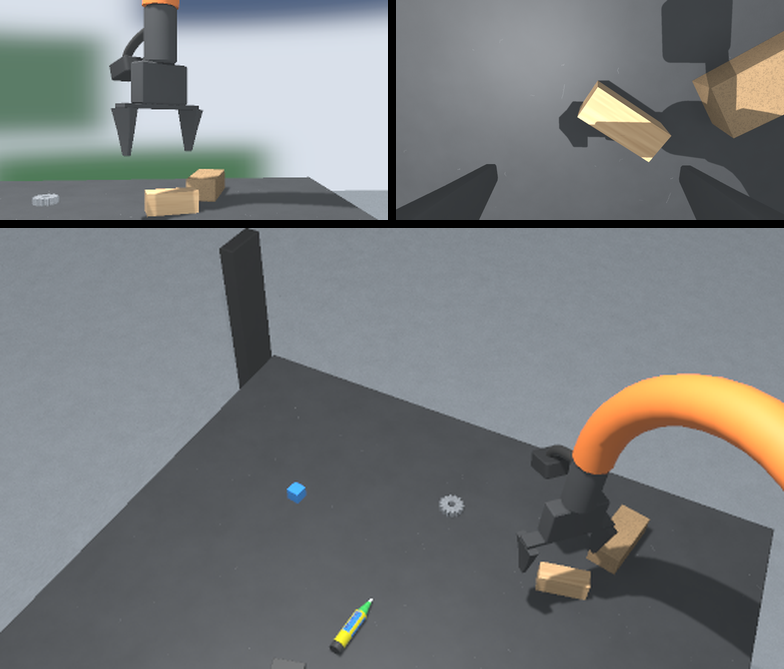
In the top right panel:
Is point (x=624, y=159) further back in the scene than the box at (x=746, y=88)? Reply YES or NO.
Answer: YES
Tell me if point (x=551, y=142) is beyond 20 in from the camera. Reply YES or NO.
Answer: NO
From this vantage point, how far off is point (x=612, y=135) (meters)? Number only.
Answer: 0.168
